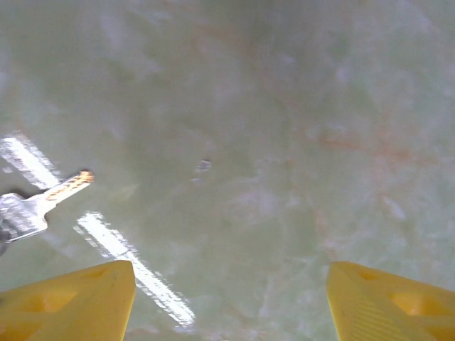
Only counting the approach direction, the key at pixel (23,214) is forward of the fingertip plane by 3.7 centimeters.
